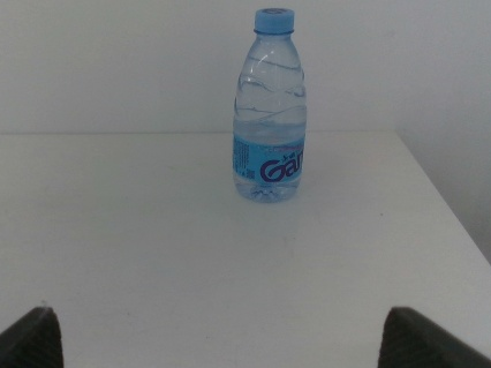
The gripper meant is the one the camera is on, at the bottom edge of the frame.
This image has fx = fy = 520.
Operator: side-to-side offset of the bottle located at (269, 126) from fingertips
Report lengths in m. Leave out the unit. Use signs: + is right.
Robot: 0.057
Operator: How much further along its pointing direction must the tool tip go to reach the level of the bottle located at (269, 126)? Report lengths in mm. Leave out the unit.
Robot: 341
